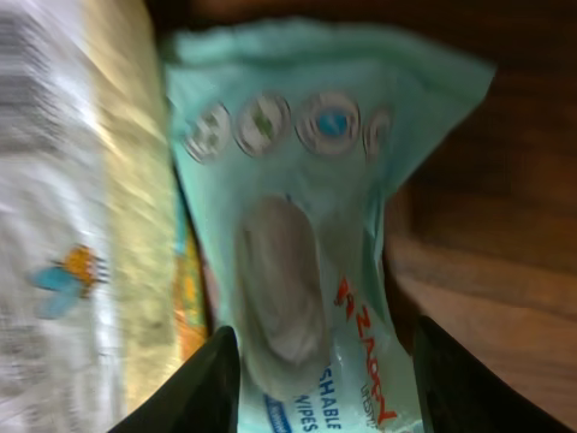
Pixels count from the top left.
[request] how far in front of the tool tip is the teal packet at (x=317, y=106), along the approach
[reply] 16 mm.
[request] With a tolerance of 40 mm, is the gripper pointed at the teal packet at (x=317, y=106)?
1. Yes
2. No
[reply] 2
